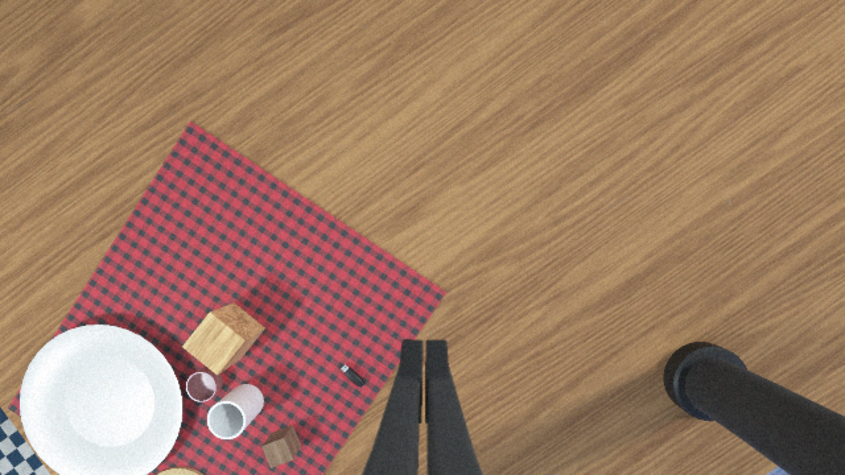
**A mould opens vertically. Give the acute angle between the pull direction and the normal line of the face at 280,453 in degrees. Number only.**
1

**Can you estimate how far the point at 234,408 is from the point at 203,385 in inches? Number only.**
1.8

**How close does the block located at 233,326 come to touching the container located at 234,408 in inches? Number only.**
1.2

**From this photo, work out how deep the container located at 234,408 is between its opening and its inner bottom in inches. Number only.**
1.7

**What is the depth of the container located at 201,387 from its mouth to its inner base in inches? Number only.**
0.5

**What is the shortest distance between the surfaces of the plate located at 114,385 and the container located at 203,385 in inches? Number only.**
0.4

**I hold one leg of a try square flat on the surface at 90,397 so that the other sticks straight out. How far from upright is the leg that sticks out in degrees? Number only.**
0

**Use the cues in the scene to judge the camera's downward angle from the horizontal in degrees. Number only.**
88

